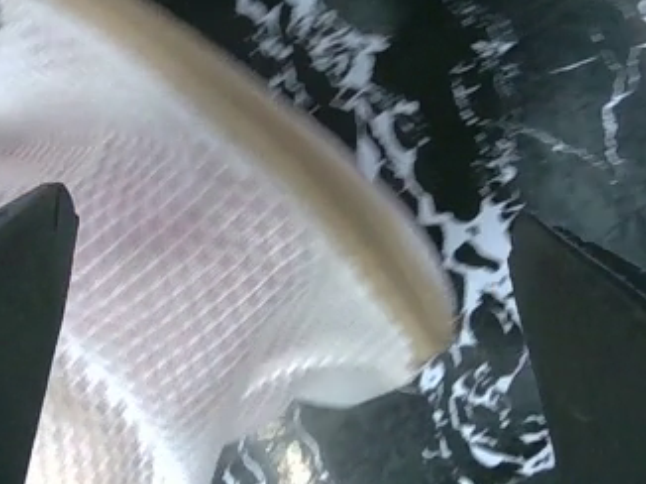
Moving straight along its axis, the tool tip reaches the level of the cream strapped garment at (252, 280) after 0.9 cm.
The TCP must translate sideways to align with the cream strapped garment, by 0.8 cm left.
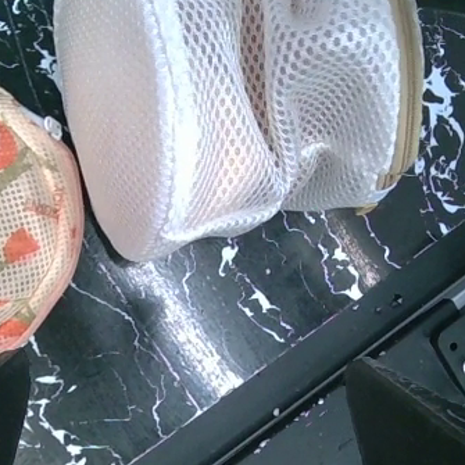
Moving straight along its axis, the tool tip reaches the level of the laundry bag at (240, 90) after 13.2 cm.
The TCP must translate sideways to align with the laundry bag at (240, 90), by 1.9 cm right.
